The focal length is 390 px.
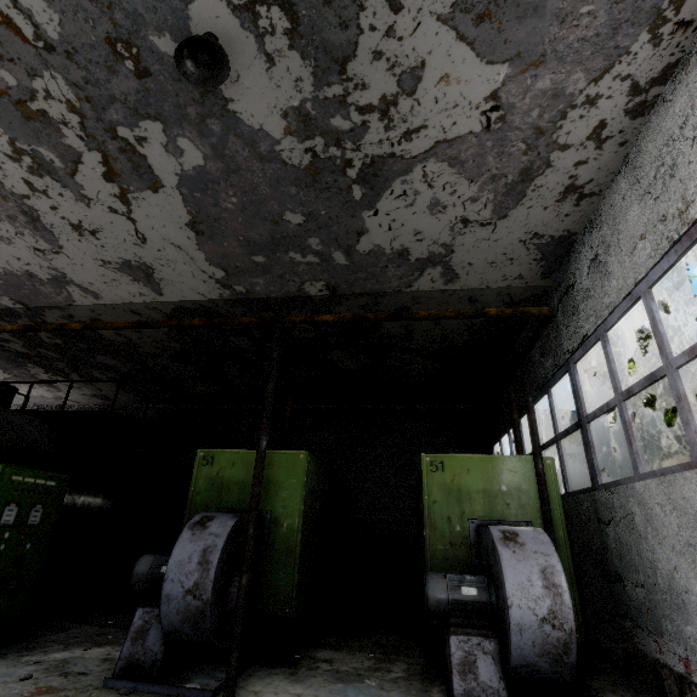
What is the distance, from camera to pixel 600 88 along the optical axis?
4883mm

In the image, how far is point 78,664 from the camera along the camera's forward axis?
16.7ft

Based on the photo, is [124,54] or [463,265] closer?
[124,54]

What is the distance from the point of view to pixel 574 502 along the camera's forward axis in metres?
7.56

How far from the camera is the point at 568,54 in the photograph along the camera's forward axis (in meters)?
4.56

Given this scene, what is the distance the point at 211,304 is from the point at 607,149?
8.58m

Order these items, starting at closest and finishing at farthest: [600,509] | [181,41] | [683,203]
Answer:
[181,41] → [683,203] → [600,509]

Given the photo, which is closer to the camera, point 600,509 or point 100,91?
point 100,91

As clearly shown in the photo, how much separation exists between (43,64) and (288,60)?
3104mm

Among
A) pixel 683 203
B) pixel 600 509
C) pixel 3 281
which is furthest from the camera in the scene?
pixel 3 281

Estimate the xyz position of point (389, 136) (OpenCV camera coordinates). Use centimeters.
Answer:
(58, -301, 557)

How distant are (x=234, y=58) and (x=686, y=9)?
4944 millimetres

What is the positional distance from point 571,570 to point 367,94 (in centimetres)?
701

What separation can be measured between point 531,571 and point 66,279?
10.8 meters

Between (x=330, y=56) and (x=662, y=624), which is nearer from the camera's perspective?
(x=330, y=56)

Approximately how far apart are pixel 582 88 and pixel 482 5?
169 centimetres

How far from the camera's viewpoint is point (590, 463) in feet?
22.9

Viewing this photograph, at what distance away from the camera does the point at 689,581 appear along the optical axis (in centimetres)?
455

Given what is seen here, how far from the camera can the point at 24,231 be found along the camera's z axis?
7.69 meters

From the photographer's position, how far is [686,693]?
4.61 metres

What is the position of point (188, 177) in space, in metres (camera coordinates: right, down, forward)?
(-2.62, -2.79, 6.35)

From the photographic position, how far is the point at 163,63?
4795 millimetres

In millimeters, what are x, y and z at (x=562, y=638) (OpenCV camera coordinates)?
(2204, 2984, 4000)
